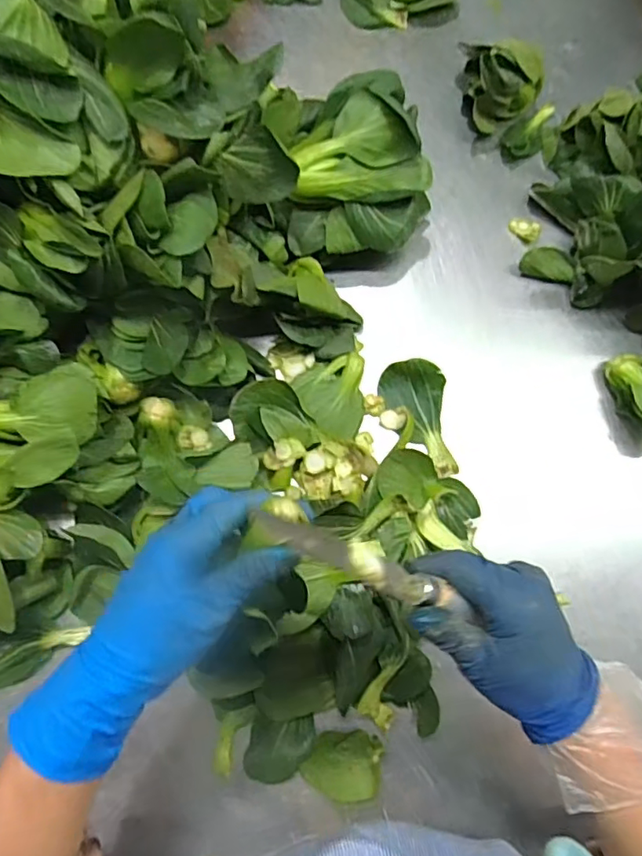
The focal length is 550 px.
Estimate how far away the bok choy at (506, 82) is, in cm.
55.3
